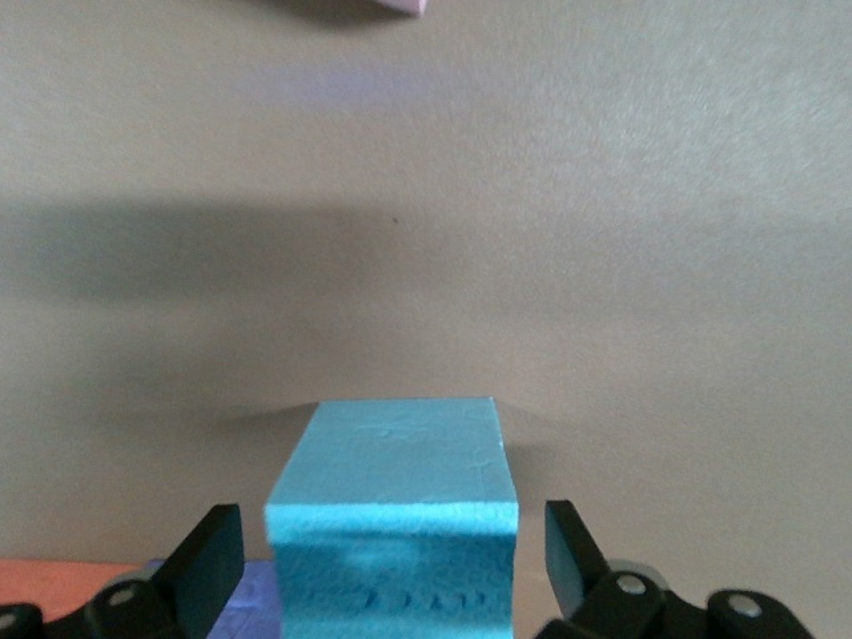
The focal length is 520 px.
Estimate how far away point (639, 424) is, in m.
0.178
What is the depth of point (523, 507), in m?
0.187
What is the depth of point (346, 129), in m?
0.155
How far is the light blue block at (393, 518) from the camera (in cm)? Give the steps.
Real span ≈ 5.7 cm
Edge pixels: (266, 518), (517, 518)
Span in pixels = 517 − 266 = 251 px
Depth = focal length × real span ÷ span in pixels = 520 × 5.7 ÷ 251 = 11.8 cm
